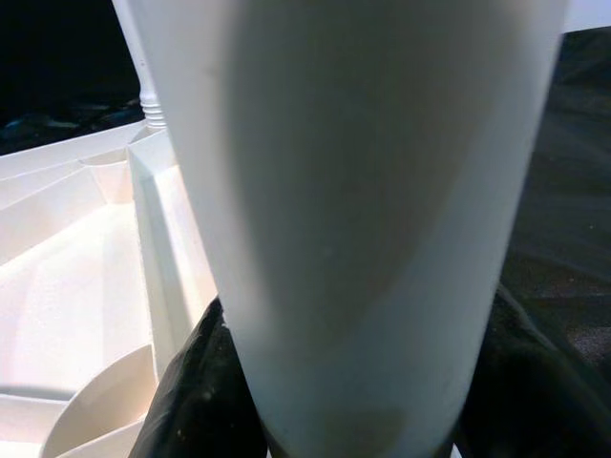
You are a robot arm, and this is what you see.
* **pixel (514, 321) or pixel (268, 44) in front:** pixel (268, 44)
* **estimated depth of pixel (347, 119):** 1.7 inches
* **depth to pixel (266, 399):** 2.3 inches
